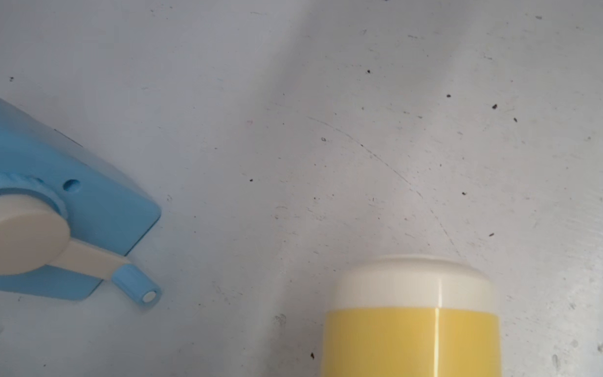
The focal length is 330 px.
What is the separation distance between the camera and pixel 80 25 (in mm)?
281

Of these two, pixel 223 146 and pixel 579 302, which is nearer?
pixel 579 302

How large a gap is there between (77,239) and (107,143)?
0.268ft

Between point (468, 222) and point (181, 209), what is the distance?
156 mm

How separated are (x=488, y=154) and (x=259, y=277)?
13.7 centimetres

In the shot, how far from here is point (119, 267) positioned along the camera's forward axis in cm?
18.4

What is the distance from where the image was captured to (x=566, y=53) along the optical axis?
0.17 meters

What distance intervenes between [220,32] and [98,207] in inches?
5.16

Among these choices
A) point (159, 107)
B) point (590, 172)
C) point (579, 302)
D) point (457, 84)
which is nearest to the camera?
point (579, 302)

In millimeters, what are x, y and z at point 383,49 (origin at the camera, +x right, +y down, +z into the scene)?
(53, -80, 209)

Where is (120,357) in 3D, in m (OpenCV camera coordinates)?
(-0.085, 0.079, 0.182)

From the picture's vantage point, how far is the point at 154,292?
181 mm

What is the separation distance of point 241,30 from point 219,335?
0.18 meters

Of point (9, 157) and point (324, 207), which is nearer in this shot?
point (9, 157)

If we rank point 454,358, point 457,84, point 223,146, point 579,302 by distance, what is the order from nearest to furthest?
point 454,358, point 579,302, point 457,84, point 223,146

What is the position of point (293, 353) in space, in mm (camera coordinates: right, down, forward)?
(-3, 74, 157)

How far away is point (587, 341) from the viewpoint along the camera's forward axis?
0.385 ft

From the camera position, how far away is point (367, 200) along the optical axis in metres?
0.17

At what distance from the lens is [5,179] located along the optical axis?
145 millimetres

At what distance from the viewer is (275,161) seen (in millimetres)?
200

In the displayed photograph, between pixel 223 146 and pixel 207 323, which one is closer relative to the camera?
pixel 207 323

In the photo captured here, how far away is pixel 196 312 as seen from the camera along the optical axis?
0.18 m

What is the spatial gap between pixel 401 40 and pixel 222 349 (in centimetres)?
19.3
